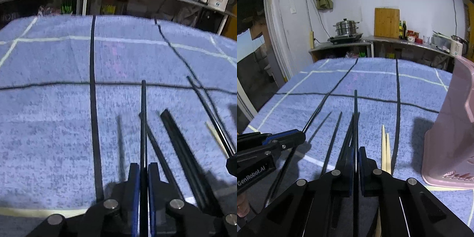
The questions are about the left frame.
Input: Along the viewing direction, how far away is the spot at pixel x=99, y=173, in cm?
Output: Somewhere near 15.7 cm.
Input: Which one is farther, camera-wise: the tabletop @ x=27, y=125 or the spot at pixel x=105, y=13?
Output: the spot at pixel x=105, y=13
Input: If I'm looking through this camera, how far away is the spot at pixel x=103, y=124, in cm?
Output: It's about 19.3 cm away.
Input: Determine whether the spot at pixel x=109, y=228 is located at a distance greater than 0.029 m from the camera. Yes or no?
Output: yes
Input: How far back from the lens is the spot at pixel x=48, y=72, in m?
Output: Around 0.241 m.
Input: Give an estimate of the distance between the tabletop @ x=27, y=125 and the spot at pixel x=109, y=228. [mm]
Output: It's about 150 mm.
